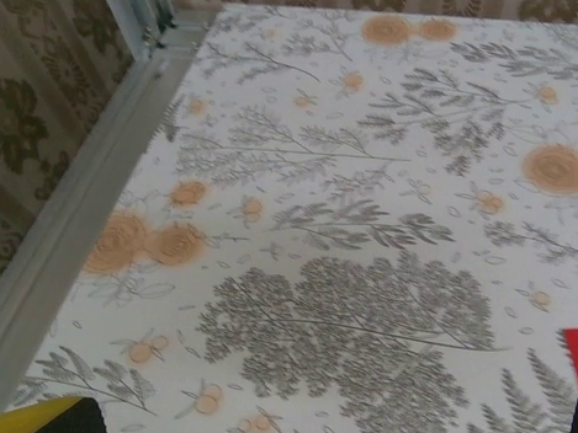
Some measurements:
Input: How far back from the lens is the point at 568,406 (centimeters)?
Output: The depth is 21.3 centimeters.
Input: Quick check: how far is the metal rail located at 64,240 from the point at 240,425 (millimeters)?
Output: Roughly 173 millimeters.
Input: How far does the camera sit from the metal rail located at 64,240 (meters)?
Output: It's about 0.321 meters away.
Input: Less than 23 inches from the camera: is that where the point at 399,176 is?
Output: Yes.
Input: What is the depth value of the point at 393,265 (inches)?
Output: That's 10.6 inches.
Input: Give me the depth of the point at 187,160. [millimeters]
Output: The point at 187,160 sits about 338 millimeters away.
